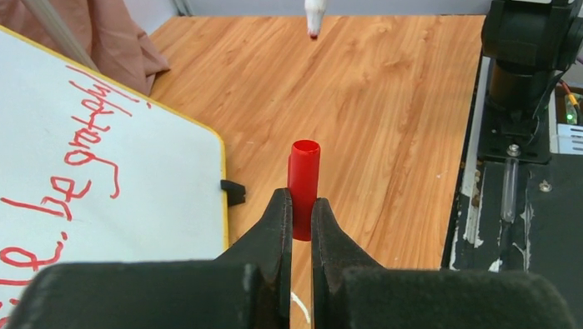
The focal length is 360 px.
the spot at [437, 237] range from camera	34 cm
the spot at [75, 253] depth from viewpoint	26 cm
deeper object, the spot at [5, 142] vs the spot at [543, 51]	the spot at [543, 51]
the spot at [213, 126] range from camera	55 cm
the spot at [197, 117] camera range	58 cm
the spot at [395, 183] camera range	40 cm
